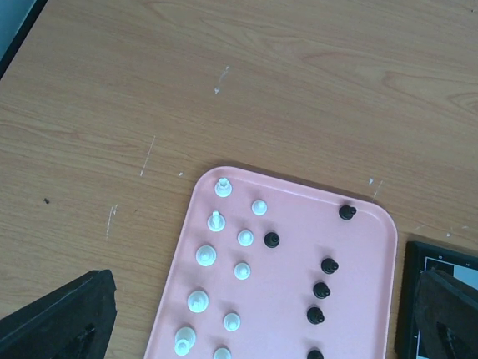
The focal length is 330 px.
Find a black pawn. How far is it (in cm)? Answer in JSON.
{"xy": [347, 212], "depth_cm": 34.9}
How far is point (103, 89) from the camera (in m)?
0.36
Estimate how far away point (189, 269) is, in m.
0.32
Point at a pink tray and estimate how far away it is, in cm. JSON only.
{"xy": [275, 337], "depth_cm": 31.2}
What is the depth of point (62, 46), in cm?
36.7
